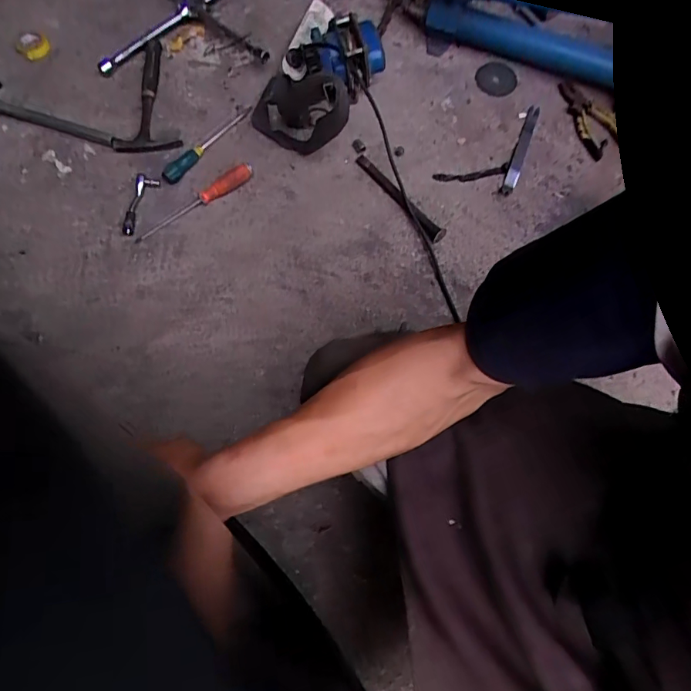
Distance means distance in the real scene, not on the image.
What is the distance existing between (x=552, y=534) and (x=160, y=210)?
846mm

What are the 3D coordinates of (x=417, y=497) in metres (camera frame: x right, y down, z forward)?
(0.065, 0.138, 0.431)

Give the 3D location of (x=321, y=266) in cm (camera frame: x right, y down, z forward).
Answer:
(-4.6, -14.9, 89.9)

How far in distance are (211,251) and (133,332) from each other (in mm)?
206

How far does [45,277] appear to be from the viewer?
34.94 inches

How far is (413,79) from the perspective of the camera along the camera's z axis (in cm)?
100.2

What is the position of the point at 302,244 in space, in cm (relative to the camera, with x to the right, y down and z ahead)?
(-8.1, -19.2, 90.4)

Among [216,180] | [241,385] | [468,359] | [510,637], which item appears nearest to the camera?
[468,359]

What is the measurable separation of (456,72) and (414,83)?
0.309ft

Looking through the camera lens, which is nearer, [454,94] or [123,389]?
[123,389]

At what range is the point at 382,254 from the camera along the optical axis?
91.3 cm

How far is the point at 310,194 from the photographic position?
941mm

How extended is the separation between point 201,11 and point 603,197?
87.0 cm

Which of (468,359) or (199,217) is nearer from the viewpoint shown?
(468,359)

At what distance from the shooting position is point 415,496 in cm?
43.1

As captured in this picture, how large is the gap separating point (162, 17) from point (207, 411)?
82.9 centimetres

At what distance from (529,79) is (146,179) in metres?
0.812

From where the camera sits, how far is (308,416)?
39.9cm

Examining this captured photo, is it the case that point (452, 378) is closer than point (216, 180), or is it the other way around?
point (452, 378)

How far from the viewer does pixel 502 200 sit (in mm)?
926

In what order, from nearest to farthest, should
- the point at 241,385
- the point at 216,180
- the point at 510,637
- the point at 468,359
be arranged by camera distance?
the point at 468,359 < the point at 510,637 < the point at 241,385 < the point at 216,180

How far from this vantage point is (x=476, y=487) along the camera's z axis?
1.350 feet

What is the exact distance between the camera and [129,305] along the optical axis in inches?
34.78
